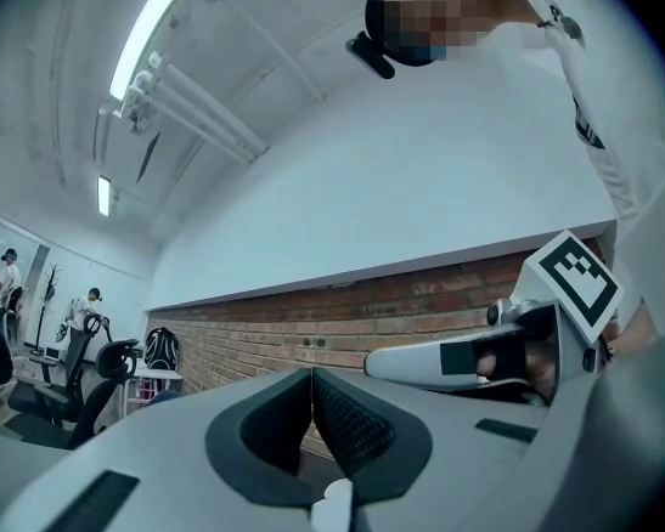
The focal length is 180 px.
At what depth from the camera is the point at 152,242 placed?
312.1 centimetres

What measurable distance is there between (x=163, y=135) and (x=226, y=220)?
66.70 inches

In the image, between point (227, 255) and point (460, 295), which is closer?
point (460, 295)

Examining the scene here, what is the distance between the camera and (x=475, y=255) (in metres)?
0.49

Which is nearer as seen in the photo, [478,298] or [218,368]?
[478,298]

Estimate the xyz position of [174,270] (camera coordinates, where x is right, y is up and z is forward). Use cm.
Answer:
(-202.7, -2.6, 187.7)

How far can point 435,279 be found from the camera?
59.5 cm

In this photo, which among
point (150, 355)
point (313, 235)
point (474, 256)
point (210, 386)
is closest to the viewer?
point (474, 256)

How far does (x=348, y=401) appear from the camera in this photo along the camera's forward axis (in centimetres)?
7.4

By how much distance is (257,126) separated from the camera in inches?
63.61

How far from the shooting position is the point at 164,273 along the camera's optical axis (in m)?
2.21

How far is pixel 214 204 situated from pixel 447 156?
2.12 meters

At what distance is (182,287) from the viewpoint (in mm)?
1457

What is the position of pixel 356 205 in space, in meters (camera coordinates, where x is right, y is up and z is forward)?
(0.096, 0.234, 0.706)

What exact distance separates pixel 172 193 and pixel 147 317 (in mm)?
2738

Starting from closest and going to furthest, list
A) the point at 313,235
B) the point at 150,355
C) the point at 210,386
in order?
the point at 313,235
the point at 210,386
the point at 150,355

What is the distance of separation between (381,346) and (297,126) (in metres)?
1.76

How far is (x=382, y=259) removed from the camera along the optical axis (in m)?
0.57

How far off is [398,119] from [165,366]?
2.66 meters

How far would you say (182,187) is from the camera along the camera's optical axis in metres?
2.13

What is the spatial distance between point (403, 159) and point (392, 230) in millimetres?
337

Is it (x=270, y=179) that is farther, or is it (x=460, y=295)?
(x=270, y=179)

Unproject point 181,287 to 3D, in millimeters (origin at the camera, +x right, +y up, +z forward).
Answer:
(-1501, -196, 1478)
